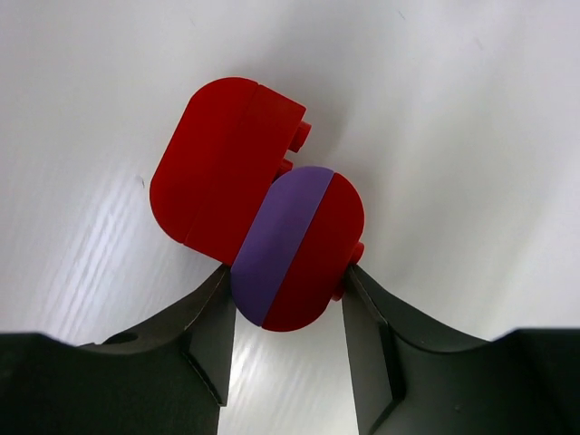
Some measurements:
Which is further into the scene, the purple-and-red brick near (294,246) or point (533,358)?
the purple-and-red brick near (294,246)
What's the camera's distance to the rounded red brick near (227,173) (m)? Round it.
approx. 0.12 m
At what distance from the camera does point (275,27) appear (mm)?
approx. 163 mm
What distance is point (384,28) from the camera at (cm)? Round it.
approx. 16 cm
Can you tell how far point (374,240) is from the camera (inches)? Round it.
approx. 7 in
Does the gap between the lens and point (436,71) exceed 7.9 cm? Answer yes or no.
yes
